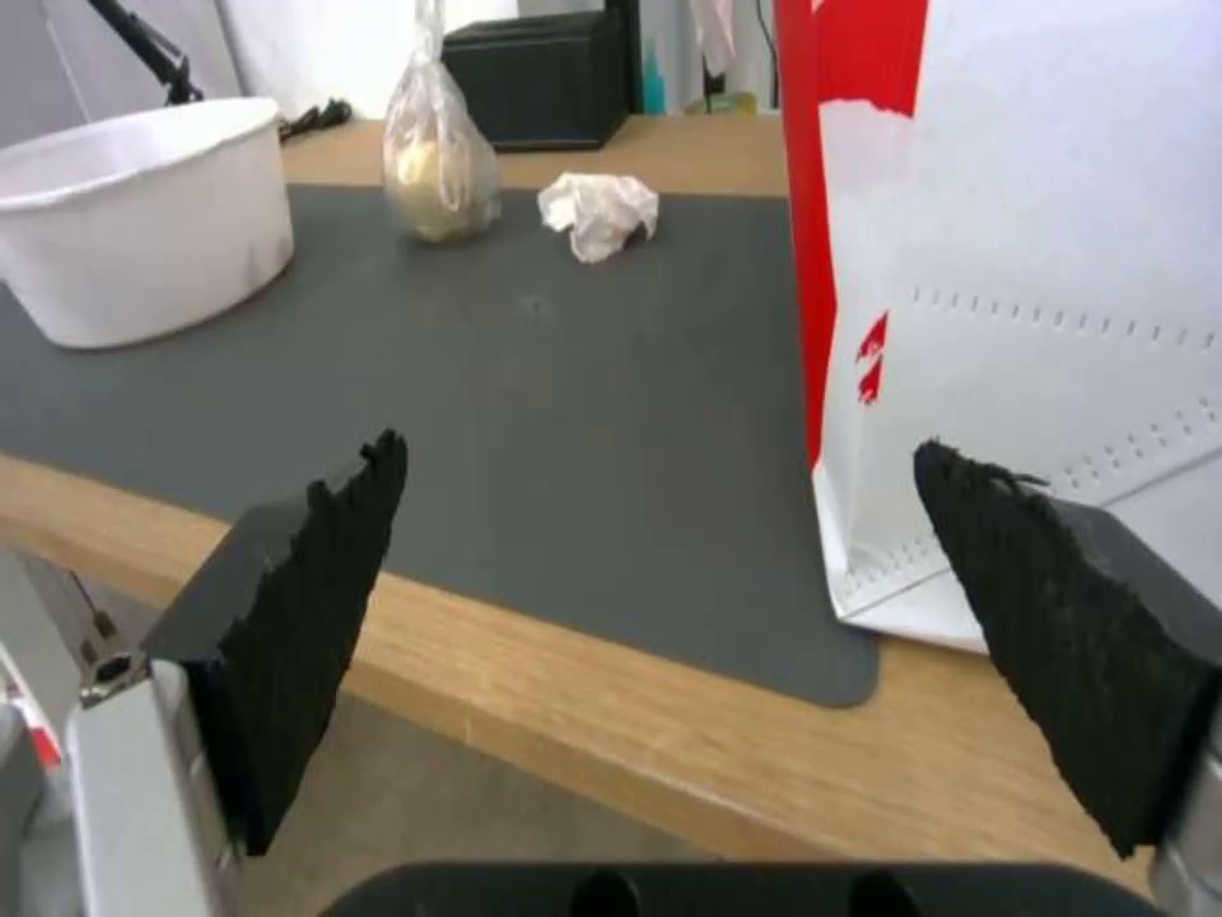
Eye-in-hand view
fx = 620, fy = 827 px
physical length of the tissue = 9.2 centimetres
